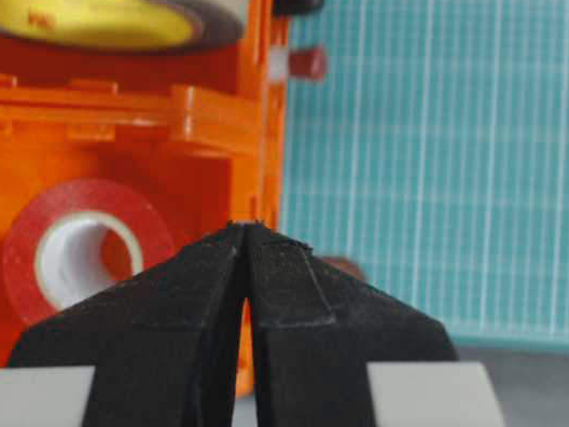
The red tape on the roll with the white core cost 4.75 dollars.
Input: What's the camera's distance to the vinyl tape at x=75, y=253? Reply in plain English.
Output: The distance between the lens and the vinyl tape at x=75, y=253 is 13.7 cm.
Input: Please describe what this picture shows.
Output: A dark gripper is above an open orange box holding rolls of tape, beside a light blue-green surface marked with a grid of pale lines.
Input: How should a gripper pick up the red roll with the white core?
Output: Grip it gently by its outer edge or the rim of its core and lift it straight up, without knocking the walls of the box.
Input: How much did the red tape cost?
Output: 4.75 dollars
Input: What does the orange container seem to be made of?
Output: It seems to be made of plastic.
